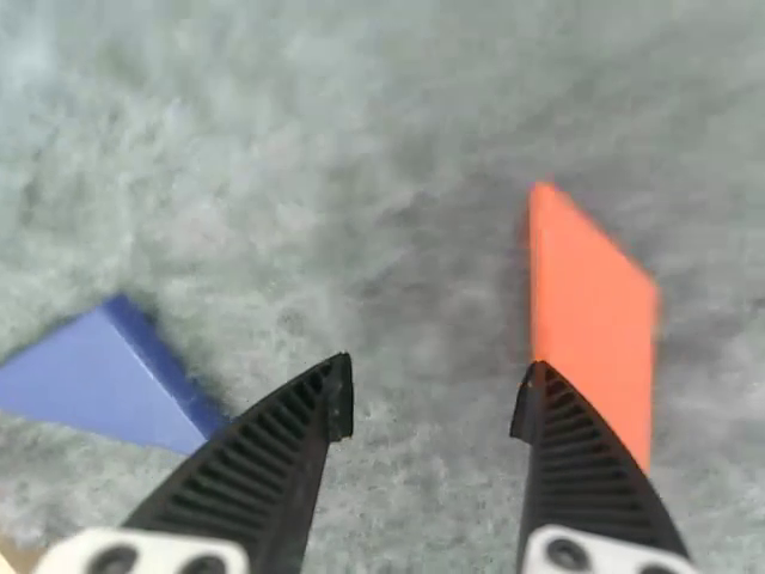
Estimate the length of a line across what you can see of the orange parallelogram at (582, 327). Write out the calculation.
Physical size: about 3.0 cm
Edge pixels: (530, 330), (656, 325)
Size in the image = sqrt((656 - 530)^2 + (330 - 325)^2) = 126 px
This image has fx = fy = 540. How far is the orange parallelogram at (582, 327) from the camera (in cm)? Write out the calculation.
Distance = focal length * physical size / size in the image = 540 * 3.0 / 126 = 12.9 cm
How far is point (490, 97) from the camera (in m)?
0.114
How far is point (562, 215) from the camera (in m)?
0.118
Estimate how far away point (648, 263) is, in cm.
12.4
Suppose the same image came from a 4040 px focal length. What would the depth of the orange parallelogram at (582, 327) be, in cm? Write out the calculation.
Distance = focal length * physical size / size in the image = 4040 * 3.0 / 126 = 96.2 cm
